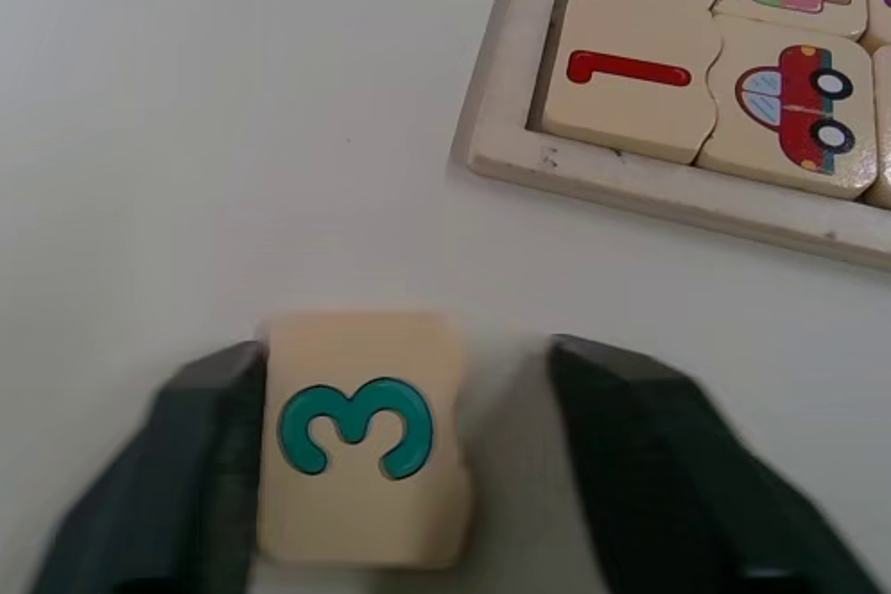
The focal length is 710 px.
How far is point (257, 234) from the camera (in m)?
0.113
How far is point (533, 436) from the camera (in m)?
0.098
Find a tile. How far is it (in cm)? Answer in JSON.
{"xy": [791, 88], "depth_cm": 12.2}
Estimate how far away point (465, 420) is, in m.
0.099
